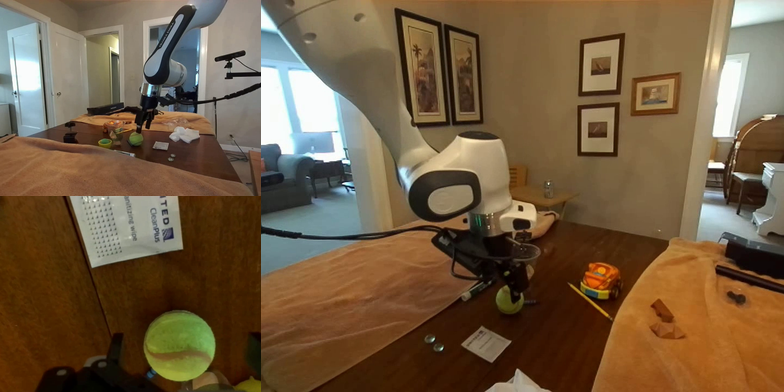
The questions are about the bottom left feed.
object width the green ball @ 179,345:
2.4 inches
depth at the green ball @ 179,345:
7.2 inches
